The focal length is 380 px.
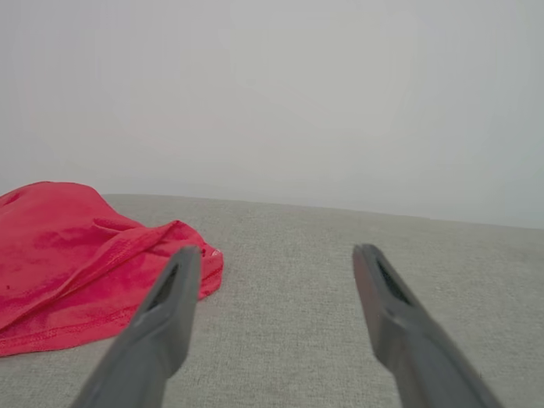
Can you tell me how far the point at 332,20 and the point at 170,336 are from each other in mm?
567

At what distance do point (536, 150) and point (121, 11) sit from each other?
26.90 inches

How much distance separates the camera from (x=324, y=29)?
1.838 feet

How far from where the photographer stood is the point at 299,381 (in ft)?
0.797

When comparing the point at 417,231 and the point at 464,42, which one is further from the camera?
the point at 464,42

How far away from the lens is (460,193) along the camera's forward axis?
65.8 cm

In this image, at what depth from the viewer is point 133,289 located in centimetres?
29.6

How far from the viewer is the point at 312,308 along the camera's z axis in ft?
0.998

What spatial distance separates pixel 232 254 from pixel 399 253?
0.171m

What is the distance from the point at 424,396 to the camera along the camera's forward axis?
6.3 cm

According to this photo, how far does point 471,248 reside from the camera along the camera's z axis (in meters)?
0.408

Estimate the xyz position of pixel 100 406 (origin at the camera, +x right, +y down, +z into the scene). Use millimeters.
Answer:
(-28, 33, 61)

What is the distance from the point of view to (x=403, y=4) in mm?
542

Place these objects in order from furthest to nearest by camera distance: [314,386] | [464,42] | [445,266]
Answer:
[464,42], [445,266], [314,386]

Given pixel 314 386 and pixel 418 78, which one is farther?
pixel 418 78

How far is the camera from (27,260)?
0.298m

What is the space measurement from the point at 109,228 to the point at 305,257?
0.584ft

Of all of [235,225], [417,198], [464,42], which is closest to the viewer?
[235,225]

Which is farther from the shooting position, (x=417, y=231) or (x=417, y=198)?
(x=417, y=198)

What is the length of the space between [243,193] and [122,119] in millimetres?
231

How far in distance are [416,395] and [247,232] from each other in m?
0.354

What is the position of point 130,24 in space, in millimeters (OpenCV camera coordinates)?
(-206, -262, 574)

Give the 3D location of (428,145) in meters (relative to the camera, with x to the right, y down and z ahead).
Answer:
(0.255, -0.095, 0.625)
